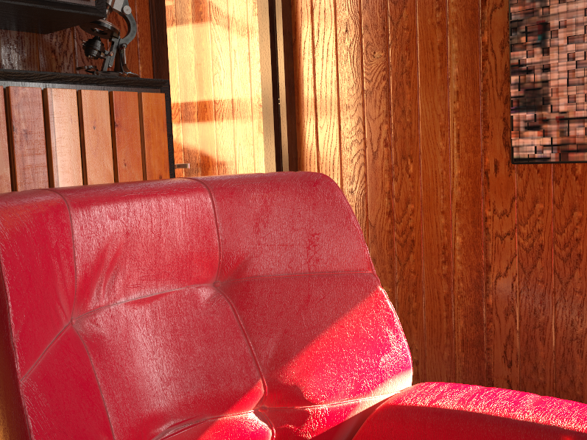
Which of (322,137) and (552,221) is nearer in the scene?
(552,221)

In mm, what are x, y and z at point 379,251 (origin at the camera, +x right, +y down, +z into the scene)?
(338, 123, 2579)

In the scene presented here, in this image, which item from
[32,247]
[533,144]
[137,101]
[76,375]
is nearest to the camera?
[32,247]

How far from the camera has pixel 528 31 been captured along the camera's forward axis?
2072mm

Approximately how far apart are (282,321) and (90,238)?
12.2 inches

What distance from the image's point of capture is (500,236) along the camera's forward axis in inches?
89.1

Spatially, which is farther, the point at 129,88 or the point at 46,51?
the point at 46,51

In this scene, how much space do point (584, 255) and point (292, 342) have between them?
1.47 meters

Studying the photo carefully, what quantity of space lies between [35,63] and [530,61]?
151cm

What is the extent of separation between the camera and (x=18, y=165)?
1.50 m

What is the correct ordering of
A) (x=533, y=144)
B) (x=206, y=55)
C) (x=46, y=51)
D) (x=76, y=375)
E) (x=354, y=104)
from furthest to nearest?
(x=206, y=55), (x=354, y=104), (x=533, y=144), (x=46, y=51), (x=76, y=375)

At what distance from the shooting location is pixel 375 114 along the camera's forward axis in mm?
2520

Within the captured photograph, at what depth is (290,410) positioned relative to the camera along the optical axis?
94 cm

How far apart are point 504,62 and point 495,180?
40cm

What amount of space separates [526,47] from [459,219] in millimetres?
630

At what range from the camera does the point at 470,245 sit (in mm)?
2336

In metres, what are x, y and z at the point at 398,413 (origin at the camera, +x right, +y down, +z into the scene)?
(0.14, 0.26, 0.90)

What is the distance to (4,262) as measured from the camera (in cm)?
58

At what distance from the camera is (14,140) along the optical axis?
4.88 feet

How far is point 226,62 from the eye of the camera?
9.38ft

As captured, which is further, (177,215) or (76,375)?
(177,215)

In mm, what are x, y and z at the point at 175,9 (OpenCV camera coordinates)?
(-540, -963, 2961)

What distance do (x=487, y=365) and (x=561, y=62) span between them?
1065 mm
